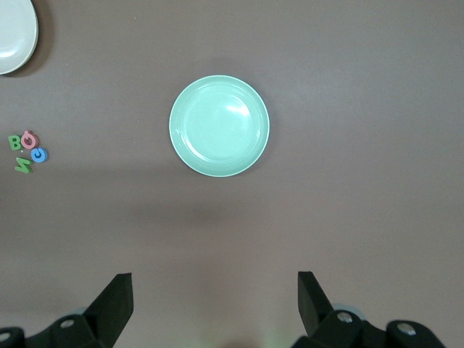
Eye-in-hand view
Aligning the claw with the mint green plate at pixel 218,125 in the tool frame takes 1.6 cm left and 11.2 cm up.
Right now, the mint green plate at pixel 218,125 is 43.9 cm from the gripper tips.
